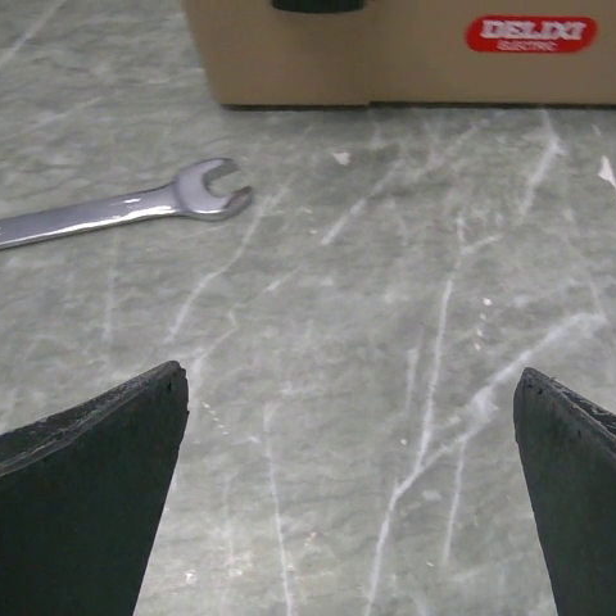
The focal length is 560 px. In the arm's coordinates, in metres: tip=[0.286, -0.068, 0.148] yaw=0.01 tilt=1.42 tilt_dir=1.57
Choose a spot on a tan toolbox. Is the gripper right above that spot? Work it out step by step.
Tan toolbox: at (370, 51)
Spot straight below the gripper: (342, 491)
Gap right in the picture: about 0.007 m
Gap up in the picture: about 0.247 m
Picture right, in the arm's axes = (cos(yaw), sin(yaw)) = (cos(0.01), sin(0.01)) = (1.000, 0.010)
Picture up, in the arm's axes = (-sin(yaw), cos(yaw)) = (-0.010, 1.000)
Move = gap right * picture right + gap up * picture up = 0.007 * (1.000, 0.010) + 0.247 * (-0.010, 1.000) = (0.005, 0.247) m
New position = tip + move = (0.286, -0.068) + (0.005, 0.247) = (0.291, 0.179) m
Length of the move = sqrt(0.005^2 + 0.247^2) = 0.247 m
Lined up (within 0.02 m)? 0.247 >= 0.02, so no
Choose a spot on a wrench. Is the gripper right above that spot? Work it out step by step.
Wrench: at (42, 229)
Spot straight below the gripper: (342, 491)
Gap right in the picture: about -0.182 m
Gap up in the picture: about 0.145 m
Picture right, in the arm's axes = (cos(yaw), sin(yaw)) = (cos(0.01), sin(0.01)) = (1.000, 0.010)
Picture up, in the arm's axes = (-sin(yaw), cos(yaw)) = (-0.010, 1.000)
Move = gap right * picture right + gap up * picture up = -0.182 * (1.000, 0.010) + 0.145 * (-0.010, 1.000) = (-0.183, 0.143) m
New position = tip + move = (0.286, -0.068) + (-0.183, 0.143) = (0.103, 0.075) m
Length of the move = sqrt((-0.183)^2 + 0.143^2) = 0.232 m
Lined up (within 0.02 m)? 0.232 >= 0.02, so no
